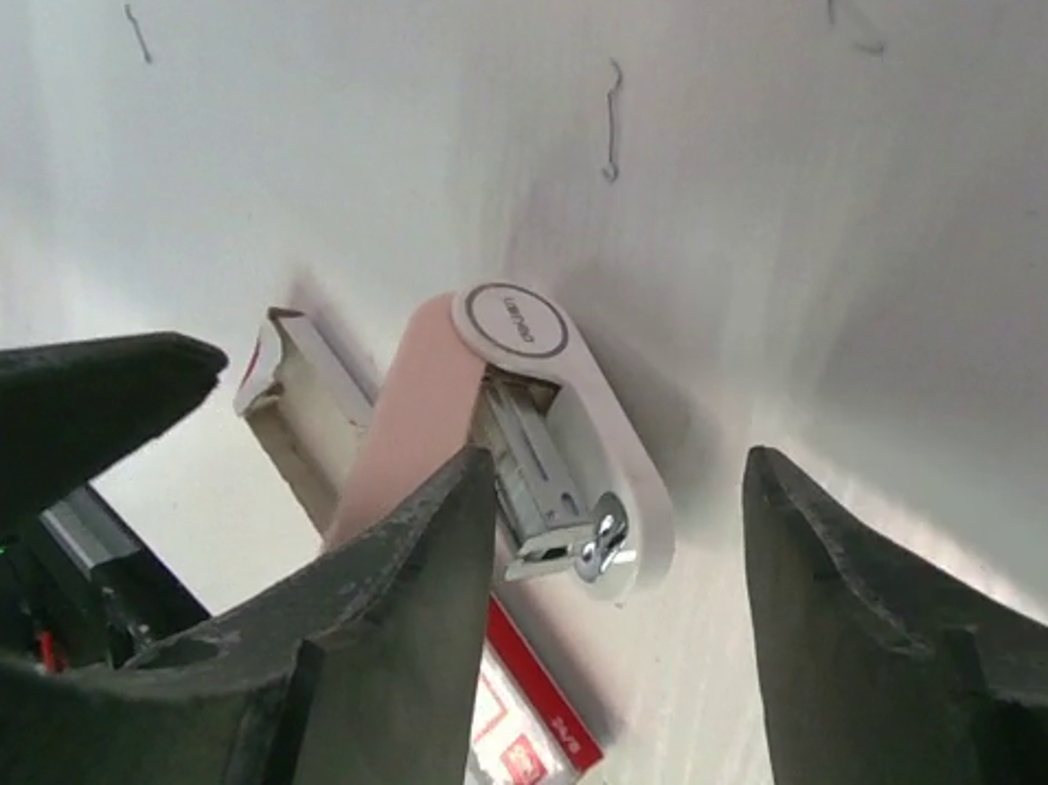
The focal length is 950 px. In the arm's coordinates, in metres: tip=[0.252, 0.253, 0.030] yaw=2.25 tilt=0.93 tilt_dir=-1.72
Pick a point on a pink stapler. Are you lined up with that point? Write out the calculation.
Pink stapler: pixel (507, 402)
Spot straight below the gripper: (721, 422)
Offset right in the image ≈ -0.032 m
Offset up in the image ≈ 0.002 m
Image right, in the arm's axes = (cos(yaw), sin(yaw)) = (cos(2.25), sin(2.25)) = (-0.628, 0.778)
Image up, in the arm's axes = (-sin(yaw), cos(yaw)) = (-0.778, -0.628)
Move = offset right × image right + offset up × image up = -0.032 × (-0.628, 0.778) + 0.002 × (-0.778, -0.628) = (0.019, -0.026) m
New position = tip + move = (0.252, 0.253) + (0.019, -0.026) = (0.271, 0.227) m
Distance to move = √(0.019² + (-0.026)²) = 0.032 m
Lined up (within 0.02 m)? 0.032 ≥ 0.02, so no
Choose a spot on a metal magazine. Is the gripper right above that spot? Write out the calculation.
Metal magazine: pixel (547, 487)
Spot straight below the gripper: (721, 422)
Offset right in the image ≈ -0.018 m
Offset up in the image ≈ -0.010 m
Image right, in the arm's axes = (cos(yaw), sin(yaw)) = (cos(2.25), sin(2.25)) = (-0.628, 0.778)
Image up, in the arm's axes = (-sin(yaw), cos(yaw)) = (-0.778, -0.628)
Move = offset right × image right + offset up × image up = -0.018 × (-0.628, 0.778) + (-0.010) × (-0.778, -0.628) = (0.019, -0.008) m
New position = tip + move = (0.252, 0.253) + (0.019, -0.008) = (0.271, 0.245) m
Distance to move = √(0.019² + (-0.008)²) = 0.021 m
Lined up (within 0.02 m)? 0.021 ≥ 0.02, so no
